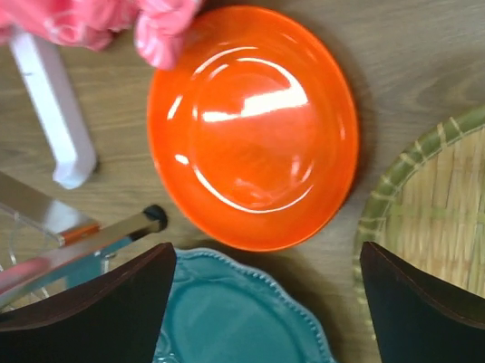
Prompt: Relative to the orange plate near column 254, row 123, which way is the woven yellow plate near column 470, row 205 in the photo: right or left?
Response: right

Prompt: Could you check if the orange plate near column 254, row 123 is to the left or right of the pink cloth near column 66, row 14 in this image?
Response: right

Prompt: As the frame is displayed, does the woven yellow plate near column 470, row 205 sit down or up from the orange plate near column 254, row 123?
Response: down

